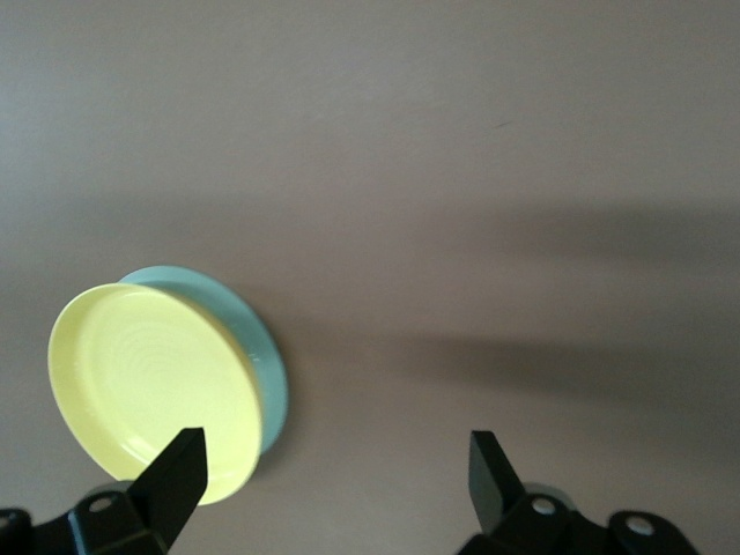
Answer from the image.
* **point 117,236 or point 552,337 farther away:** Point 117,236.
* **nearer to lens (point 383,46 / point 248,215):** Point 383,46.
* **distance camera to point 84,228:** 14 inches.
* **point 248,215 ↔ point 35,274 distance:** 8 inches.
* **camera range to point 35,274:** 15 inches.
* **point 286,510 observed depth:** 15 inches.
